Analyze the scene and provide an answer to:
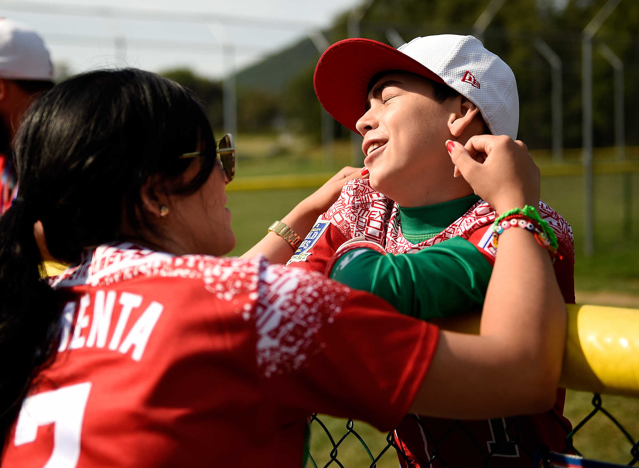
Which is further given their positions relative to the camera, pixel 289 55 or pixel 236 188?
pixel 289 55

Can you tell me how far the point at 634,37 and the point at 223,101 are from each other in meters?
20.1

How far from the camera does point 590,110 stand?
7887 mm

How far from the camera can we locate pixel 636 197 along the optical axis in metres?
12.2

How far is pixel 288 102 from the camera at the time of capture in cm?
2520

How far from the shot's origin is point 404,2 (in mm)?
41750

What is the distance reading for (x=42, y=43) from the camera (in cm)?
283

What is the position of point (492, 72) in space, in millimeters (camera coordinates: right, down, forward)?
(480, -450, 1475)

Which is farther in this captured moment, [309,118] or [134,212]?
[309,118]

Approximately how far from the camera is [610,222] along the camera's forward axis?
1077 cm

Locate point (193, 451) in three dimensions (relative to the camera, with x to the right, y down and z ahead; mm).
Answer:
(-203, 352, 856)

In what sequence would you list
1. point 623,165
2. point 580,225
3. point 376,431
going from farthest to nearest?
1. point 580,225
2. point 623,165
3. point 376,431

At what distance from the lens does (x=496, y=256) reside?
106 centimetres

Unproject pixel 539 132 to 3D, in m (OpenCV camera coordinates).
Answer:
(7.86, -3.64, 18.95)

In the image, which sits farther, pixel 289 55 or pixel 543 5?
pixel 543 5

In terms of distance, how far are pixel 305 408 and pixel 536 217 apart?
60 cm

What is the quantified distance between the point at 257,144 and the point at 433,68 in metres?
23.2

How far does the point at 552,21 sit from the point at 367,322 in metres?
31.2

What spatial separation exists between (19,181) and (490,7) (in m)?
12.1

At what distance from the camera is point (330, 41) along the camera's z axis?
14.5 m

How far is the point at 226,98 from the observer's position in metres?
16.7

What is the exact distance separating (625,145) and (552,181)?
7.81 ft

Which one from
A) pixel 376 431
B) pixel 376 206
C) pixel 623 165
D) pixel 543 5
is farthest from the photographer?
pixel 543 5
